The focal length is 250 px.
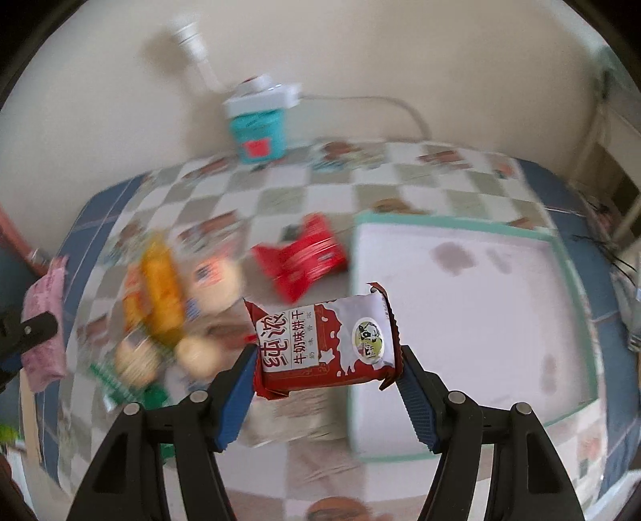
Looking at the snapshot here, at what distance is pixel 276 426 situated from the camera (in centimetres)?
16.7

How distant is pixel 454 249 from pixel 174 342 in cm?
32.2

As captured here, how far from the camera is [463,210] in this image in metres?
0.296

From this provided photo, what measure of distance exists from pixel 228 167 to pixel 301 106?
6.79 inches

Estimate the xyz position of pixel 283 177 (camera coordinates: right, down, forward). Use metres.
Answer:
(-0.063, -0.162, 0.351)

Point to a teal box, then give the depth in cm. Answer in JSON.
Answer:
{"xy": [259, 128], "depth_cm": 31.9}

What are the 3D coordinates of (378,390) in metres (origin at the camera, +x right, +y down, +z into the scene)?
(0.046, 0.092, 0.192)

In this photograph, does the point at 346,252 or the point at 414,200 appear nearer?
the point at 346,252

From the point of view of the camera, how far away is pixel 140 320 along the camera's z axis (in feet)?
0.684

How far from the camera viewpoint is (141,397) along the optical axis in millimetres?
167

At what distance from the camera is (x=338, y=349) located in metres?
0.106

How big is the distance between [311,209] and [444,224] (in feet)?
0.542

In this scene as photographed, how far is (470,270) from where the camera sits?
9.60 inches

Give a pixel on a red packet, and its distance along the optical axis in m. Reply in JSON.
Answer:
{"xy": [305, 257], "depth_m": 0.218}

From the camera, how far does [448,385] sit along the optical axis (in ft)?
0.613

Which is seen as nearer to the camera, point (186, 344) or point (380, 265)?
point (186, 344)

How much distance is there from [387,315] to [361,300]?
1.4 centimetres

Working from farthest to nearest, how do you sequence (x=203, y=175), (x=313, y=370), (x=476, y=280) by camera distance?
(x=203, y=175) → (x=476, y=280) → (x=313, y=370)

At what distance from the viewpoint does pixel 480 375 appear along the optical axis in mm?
186
